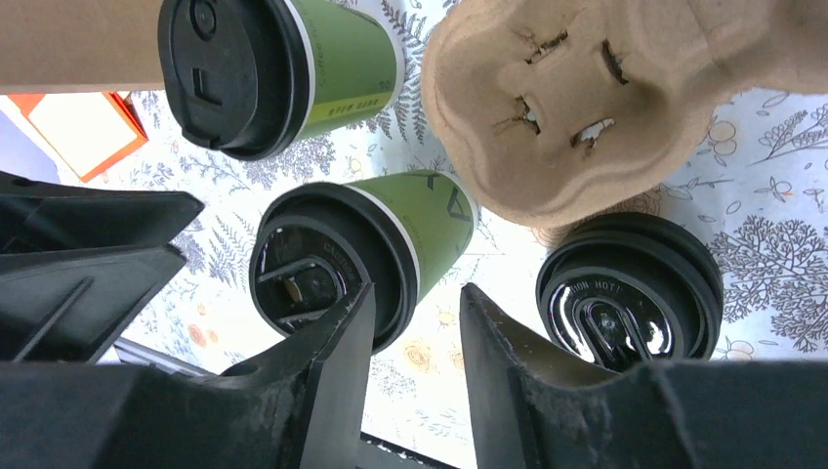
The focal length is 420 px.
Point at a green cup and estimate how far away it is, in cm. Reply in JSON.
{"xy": [283, 68], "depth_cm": 18.5}
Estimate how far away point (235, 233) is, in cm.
43.3
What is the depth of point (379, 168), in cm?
31.1
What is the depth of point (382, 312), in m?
0.188
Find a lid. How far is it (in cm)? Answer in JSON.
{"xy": [233, 61], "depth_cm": 17.9}
